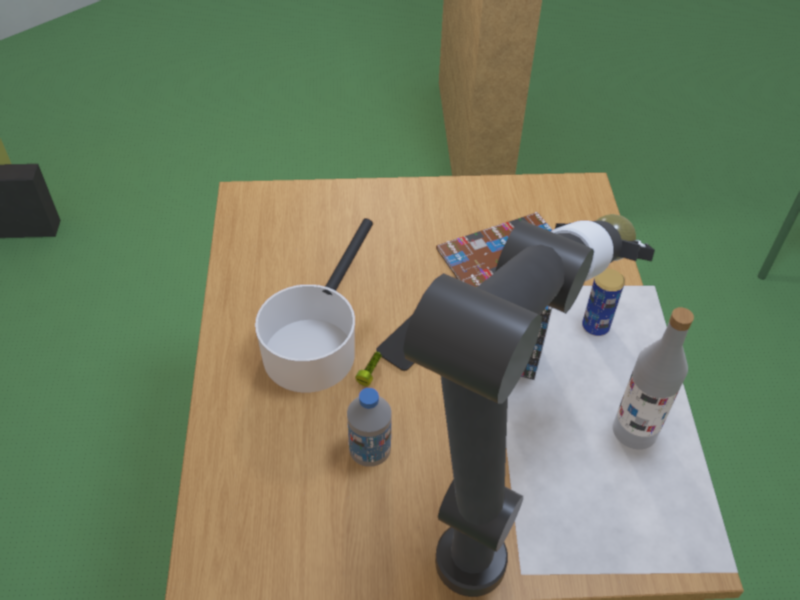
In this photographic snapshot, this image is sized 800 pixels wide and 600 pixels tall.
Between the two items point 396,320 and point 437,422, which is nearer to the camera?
point 437,422

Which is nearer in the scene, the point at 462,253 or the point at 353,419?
the point at 353,419

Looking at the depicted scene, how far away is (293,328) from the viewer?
1.550m

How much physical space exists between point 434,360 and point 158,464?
1816 mm

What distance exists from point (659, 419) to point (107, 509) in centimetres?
152.9

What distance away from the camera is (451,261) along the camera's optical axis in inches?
65.32

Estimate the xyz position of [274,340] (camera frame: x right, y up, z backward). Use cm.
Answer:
(-22.9, -7.4, -153.1)

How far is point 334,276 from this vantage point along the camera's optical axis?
150.8 centimetres

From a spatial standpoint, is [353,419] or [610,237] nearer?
[610,237]

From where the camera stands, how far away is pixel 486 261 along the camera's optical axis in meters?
1.661

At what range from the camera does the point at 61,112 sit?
3.349 meters

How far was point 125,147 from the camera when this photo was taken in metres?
3.212

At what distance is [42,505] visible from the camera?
222.9 cm

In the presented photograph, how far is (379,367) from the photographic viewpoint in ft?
4.920

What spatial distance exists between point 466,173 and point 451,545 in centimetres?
167.9

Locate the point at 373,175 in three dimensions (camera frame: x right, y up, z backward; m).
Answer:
(-0.099, 0.464, -3.126)

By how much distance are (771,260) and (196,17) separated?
266.7cm
